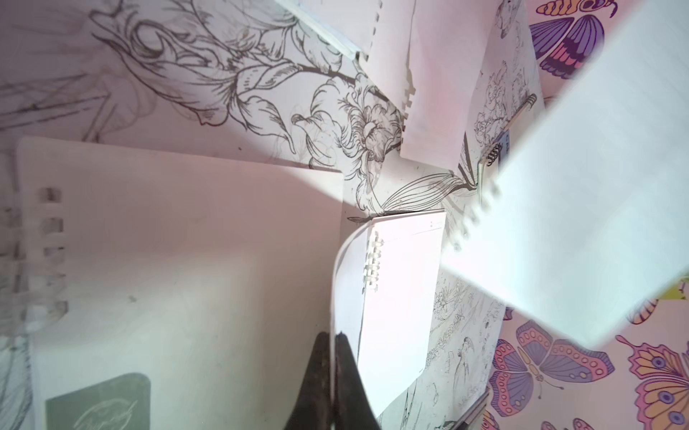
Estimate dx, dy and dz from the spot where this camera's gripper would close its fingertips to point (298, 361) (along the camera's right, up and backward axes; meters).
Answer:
(-0.026, -0.051, -0.078)

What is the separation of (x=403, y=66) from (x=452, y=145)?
0.400 ft

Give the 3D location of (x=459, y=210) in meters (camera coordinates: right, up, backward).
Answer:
(0.172, 0.000, -0.330)

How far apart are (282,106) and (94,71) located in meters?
0.076

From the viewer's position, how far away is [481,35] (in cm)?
28.5

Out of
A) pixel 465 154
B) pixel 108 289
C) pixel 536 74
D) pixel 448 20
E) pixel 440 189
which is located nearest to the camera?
pixel 108 289

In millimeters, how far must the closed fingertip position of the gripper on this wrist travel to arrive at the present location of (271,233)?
71

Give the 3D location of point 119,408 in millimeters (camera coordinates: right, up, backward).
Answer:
(-93, -81, -105)

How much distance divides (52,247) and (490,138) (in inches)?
17.77

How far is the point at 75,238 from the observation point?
9.0cm

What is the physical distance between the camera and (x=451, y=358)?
419mm

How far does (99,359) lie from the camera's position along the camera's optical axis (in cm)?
9.8

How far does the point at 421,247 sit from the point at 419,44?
179 mm

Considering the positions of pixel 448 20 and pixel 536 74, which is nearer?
pixel 448 20

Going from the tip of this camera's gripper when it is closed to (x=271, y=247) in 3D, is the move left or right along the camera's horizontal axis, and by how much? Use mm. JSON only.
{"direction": "left", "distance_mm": 38}

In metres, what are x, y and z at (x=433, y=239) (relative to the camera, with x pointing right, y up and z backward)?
(0.115, -0.031, -0.278)

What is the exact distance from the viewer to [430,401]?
38.2 centimetres

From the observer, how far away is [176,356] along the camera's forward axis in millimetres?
118

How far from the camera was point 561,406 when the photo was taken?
586mm

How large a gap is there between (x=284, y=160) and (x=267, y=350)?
0.113m

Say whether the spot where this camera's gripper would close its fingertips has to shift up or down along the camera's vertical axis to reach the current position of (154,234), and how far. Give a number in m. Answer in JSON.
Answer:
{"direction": "up", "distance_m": 0.041}

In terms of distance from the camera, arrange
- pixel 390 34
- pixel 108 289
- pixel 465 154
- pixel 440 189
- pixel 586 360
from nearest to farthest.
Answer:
pixel 108 289 < pixel 390 34 < pixel 440 189 < pixel 465 154 < pixel 586 360

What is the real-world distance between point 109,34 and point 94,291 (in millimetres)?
92

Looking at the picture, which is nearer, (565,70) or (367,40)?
(367,40)

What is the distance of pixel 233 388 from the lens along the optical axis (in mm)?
141

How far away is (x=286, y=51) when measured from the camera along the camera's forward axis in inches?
5.22

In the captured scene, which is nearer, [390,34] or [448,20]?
[390,34]
